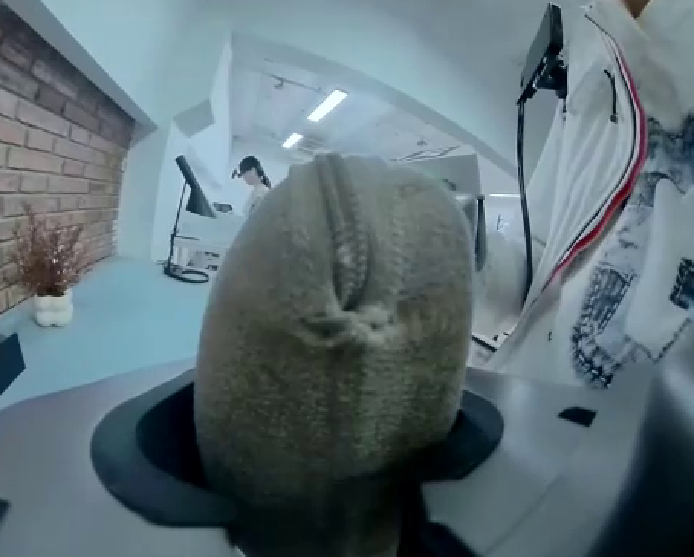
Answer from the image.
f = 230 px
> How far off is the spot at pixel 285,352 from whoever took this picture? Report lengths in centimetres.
It's 5.9 cm away.
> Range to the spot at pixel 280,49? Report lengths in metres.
Roughly 0.992 m from the viewpoint.
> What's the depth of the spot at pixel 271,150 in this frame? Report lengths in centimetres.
434.7 cm.
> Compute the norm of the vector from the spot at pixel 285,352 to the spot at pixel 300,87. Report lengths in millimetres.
Best guess: 3793 mm.
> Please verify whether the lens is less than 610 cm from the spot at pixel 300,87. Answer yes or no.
yes
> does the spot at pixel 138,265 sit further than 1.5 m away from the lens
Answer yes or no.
no
